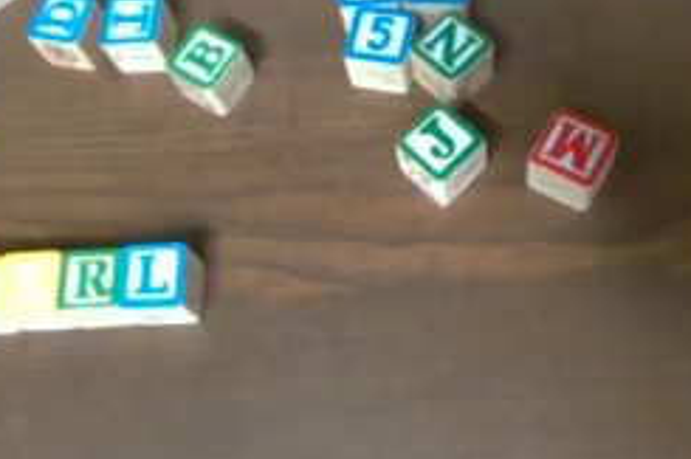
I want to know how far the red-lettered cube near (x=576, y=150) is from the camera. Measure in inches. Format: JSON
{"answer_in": 15.8}
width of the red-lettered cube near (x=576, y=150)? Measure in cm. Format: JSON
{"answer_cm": 3.3}
